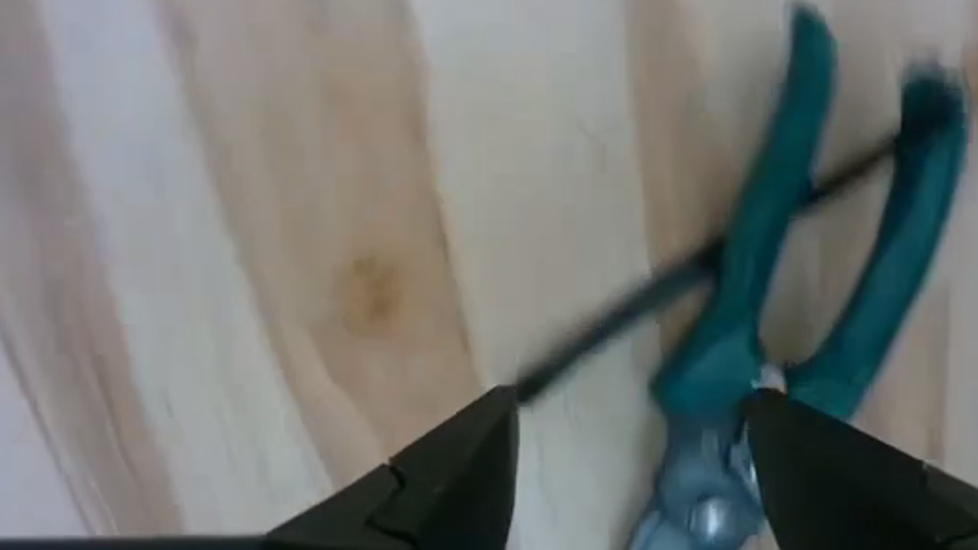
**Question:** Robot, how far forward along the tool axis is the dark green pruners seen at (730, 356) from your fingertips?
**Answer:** 4.3 centimeters or so.

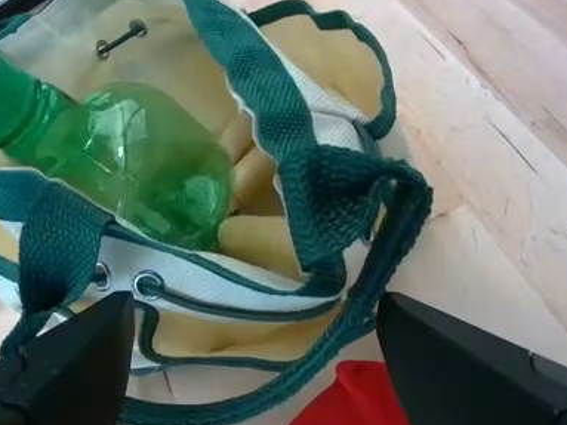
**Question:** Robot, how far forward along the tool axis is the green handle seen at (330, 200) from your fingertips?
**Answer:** 2.1 centimeters or so.

